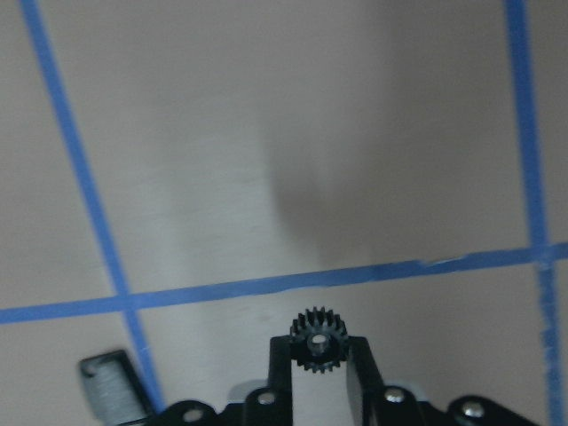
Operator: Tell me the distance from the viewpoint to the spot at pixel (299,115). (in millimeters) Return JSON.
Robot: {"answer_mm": 216}
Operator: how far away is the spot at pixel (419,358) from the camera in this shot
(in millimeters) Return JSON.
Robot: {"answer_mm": 242}
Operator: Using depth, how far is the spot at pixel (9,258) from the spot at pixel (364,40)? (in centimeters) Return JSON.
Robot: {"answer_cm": 23.9}
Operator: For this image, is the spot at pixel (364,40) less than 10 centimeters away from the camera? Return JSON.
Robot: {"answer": false}
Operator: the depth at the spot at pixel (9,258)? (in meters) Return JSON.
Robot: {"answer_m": 0.248}
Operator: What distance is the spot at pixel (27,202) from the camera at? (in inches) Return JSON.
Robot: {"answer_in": 9.4}
